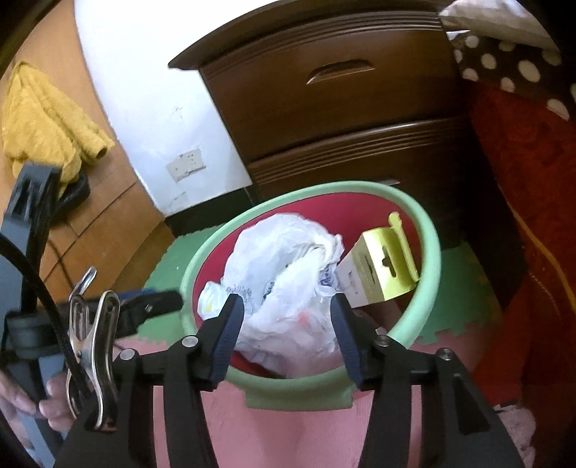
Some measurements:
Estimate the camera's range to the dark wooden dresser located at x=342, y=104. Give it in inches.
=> 10.7 inches
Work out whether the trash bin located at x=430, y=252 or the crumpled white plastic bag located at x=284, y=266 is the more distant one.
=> the crumpled white plastic bag
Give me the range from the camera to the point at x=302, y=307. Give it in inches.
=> 8.2 inches
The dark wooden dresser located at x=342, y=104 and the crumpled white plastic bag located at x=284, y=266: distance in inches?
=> 9.5 inches
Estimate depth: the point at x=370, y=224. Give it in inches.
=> 10.1 inches
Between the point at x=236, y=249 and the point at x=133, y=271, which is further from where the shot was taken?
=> the point at x=133, y=271
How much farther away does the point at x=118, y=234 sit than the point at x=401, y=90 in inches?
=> 17.2 inches
